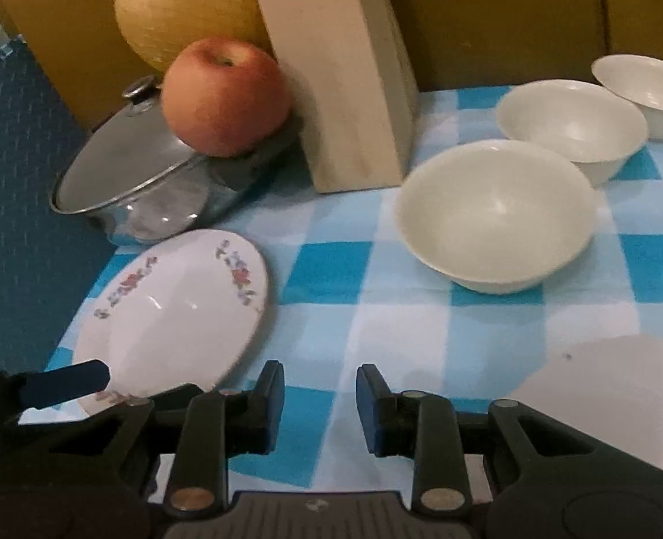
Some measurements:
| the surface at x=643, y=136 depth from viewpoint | 22.0 centimetres |
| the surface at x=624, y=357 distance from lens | 16.6 centimetres |
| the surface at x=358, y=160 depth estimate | 31.4 centimetres |
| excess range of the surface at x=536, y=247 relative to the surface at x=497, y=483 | 16.0 centimetres |
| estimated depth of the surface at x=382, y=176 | 31.8 centimetres |
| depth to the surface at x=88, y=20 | 43.9 centimetres |
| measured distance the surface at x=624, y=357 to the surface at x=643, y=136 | 15.7 centimetres |
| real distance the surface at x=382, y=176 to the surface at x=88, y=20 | 47.1 centimetres |
